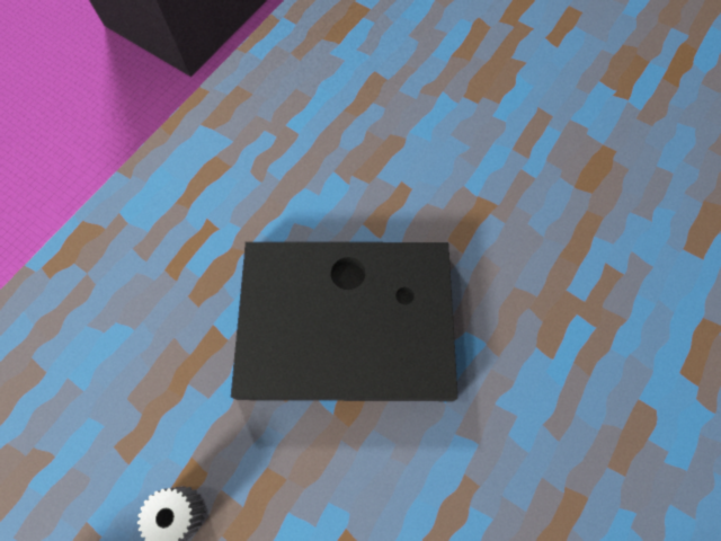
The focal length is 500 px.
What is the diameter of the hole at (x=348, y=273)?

2.0 cm

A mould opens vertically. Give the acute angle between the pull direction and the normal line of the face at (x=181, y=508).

0°

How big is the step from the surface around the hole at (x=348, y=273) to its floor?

1.0 cm

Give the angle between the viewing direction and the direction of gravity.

21°

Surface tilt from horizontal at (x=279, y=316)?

0°

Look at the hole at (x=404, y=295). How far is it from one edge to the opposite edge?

1.0 cm

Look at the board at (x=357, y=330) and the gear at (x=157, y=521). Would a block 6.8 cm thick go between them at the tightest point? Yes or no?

no

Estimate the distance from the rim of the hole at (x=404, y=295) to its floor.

0.6 cm

